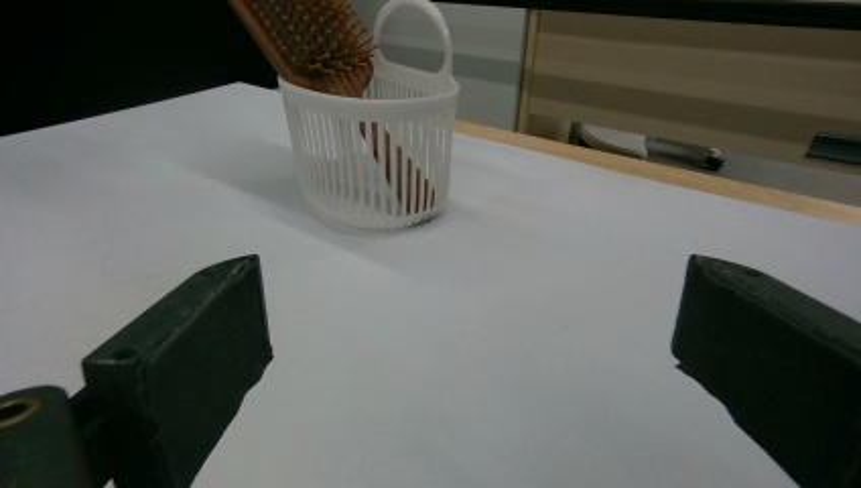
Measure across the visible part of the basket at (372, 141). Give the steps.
Physical size ≈ 11.7 cm
Edges: (290, 137), (455, 101)
Size in pixels = √((455 - 290)² + (137 - 101)²) = 169 px
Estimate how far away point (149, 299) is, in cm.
25.3
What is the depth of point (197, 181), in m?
0.381
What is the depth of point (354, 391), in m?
0.202
